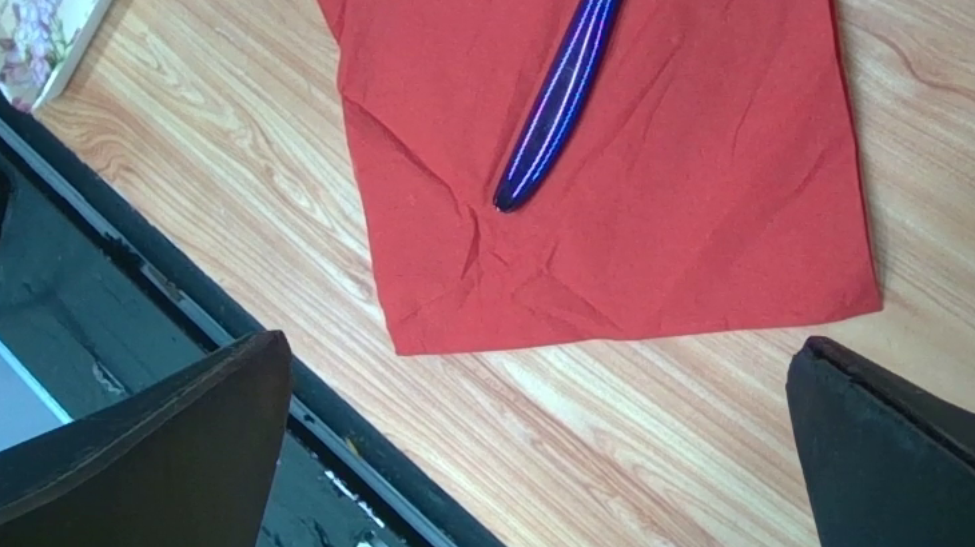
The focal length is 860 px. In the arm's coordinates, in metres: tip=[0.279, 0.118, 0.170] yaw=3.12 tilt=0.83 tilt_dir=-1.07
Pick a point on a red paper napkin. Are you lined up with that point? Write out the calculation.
Red paper napkin: pixel (699, 219)
Spot straight below the gripper: (768, 229)
Offset right in the picture ≈ -0.024 m
Offset up in the picture ≈ 0.002 m
Picture right, in the arm's axes = (cos(yaw), sin(yaw)) = (cos(3.12), sin(3.12)) = (-1.000, 0.022)
Picture up, in the arm's axes = (-sin(yaw), cos(yaw)) = (-0.022, -1.000)
Move = offset right × picture right + offset up × picture up = -0.024 × (-1.000, 0.022) + 0.002 × (-0.022, -1.000) = (0.024, -0.003) m
Target = tip + move = (0.279, 0.118) + (0.024, -0.003) = (0.303, 0.115) m
Distance to move = √(0.024² + (-0.003)²) = 0.024 m
Lined up (within 0.02 m)? 0.024 ≥ 0.02, so no
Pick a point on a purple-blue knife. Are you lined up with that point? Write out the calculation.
Purple-blue knife: pixel (596, 39)
Spot straight below the gripper: (768, 229)
Offset right in the picture ≈ -0.061 m
Offset up in the picture ≈ 0.064 m
Picture right, in the arm's axes = (cos(yaw), sin(yaw)) = (cos(3.12), sin(3.12)) = (-1.000, 0.022)
Picture up, in the arm's axes = (-sin(yaw), cos(yaw)) = (-0.022, -1.000)
Move = offset right × picture right + offset up × picture up = -0.061 × (-1.000, 0.022) + 0.064 × (-0.022, -1.000) = (0.060, -0.065) m
Target = tip + move = (0.279, 0.118) + (0.060, -0.065) = (0.339, 0.053) m
Distance to move = √(0.060² + (-0.065)²) = 0.088 m
Lined up (within 0.02 m)? 0.088 ≥ 0.02, so no
